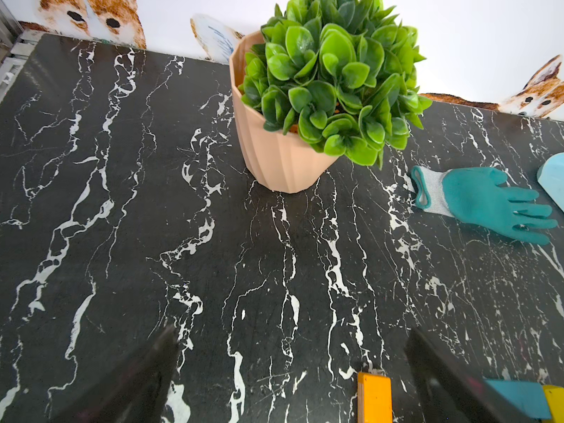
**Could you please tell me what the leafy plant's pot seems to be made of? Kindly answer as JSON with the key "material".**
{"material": "plastic"}

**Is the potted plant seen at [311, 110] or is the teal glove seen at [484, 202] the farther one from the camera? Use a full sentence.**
As for the potted plant seen at [311, 110] and the teal glove seen at [484, 202], the farther away is the teal glove.

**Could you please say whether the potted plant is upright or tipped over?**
Upright

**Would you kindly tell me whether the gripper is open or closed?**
It is open

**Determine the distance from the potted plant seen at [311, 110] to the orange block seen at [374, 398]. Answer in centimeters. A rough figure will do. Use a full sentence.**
A string stretched from the potted plant seen at [311, 110] to the orange block seen at [374, 398] would measure 25cm.

